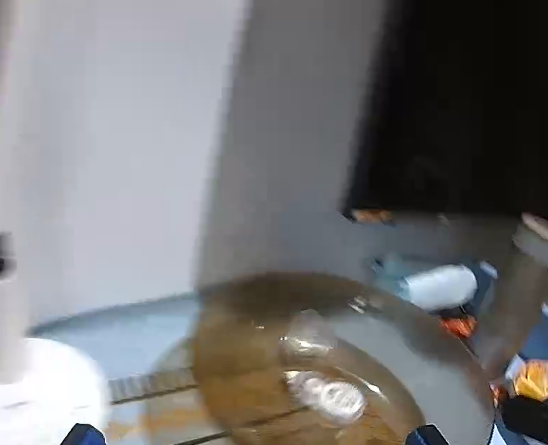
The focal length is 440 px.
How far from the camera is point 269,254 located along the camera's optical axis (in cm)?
50.0

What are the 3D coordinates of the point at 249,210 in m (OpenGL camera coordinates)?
(-0.026, 0.013, -0.460)

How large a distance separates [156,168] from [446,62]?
28.3 cm

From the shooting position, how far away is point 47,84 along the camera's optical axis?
0.31m

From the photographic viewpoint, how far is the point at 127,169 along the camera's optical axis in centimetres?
37.4

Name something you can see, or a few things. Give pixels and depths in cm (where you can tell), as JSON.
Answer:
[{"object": "large ribbed amber glass bowl", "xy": [256, 406]}, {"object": "clear correction-tape dispenser", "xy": [327, 395]}, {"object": "white desk lamp", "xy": [1, 335], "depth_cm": 28.0}]

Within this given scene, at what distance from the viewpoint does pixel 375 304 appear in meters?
0.45

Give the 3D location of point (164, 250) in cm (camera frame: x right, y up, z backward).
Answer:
(-10.9, -2.6, -42.7)

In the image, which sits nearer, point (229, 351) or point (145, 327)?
point (229, 351)

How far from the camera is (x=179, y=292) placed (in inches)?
17.99

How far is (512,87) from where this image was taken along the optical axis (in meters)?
0.43

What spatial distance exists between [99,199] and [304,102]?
0.727 feet

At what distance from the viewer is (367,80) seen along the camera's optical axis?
0.47 meters

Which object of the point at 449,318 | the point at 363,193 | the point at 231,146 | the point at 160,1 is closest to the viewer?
the point at 160,1

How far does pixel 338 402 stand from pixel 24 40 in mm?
413

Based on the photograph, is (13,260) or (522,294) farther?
(522,294)

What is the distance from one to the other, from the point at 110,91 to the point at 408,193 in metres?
0.29

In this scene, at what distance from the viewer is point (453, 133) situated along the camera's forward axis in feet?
1.34
